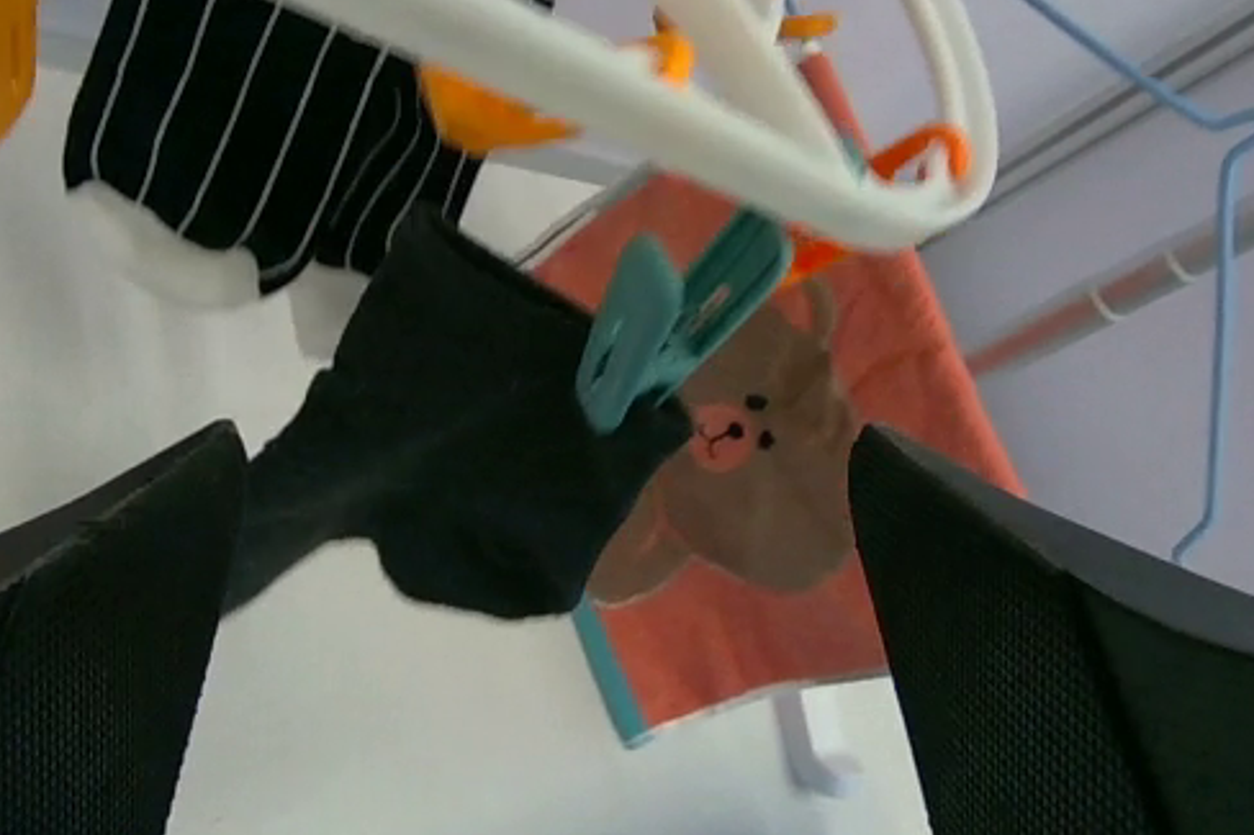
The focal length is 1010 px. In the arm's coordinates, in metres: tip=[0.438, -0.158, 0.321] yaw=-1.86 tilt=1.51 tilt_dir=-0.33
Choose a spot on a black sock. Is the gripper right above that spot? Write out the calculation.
Black sock: at (458, 515)
Going straight down, the gripper lands at: (60, 792)
Gap right in the image ≈ 0.027 m
Gap up in the image ≈ 0.026 m
Image right, in the arm's axes = (cos(yaw), sin(yaw)) = (cos(-1.86), sin(-1.86)) = (-0.285, -0.958)
Image up, in the arm's axes = (-sin(yaw), cos(yaw)) = (0.958, -0.285)
Move = gap right · image right + gap up · image up = 0.027 · (-0.285, -0.958) + 0.026 · (0.958, -0.285) = (0.017, -0.033) m
New position = tip + move = (0.438, -0.158) + (0.017, -0.033) = (0.455, -0.191) m
Distance to move = √(0.017² + (-0.033)²) = 0.037 m
Lined up (within 0.02 m)? 0.037 ≥ 0.02, so no
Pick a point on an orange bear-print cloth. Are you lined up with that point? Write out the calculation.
Orange bear-print cloth: at (728, 594)
Going straight down, the gripper lands at: (60, 792)
Gap right in the image ≈ 0.270 m
Gap up in the image ≈ 0.110 m
Image right, in the arm's axes = (cos(yaw), sin(yaw)) = (cos(-1.86), sin(-1.86)) = (-0.285, -0.958)
Image up, in the arm's axes = (-sin(yaw), cos(yaw)) = (0.958, -0.285)
Move = gap right · image right + gap up · image up = 0.270 · (-0.285, -0.958) + 0.110 · (0.958, -0.285) = (0.028, -0.290) m
New position = tip + move = (0.438, -0.158) + (0.028, -0.290) = (0.466, -0.448) m
Distance to move = √(0.028² + (-0.290)²) = 0.291 m
Lined up (within 0.02 m)? 0.291 ≥ 0.02, so no
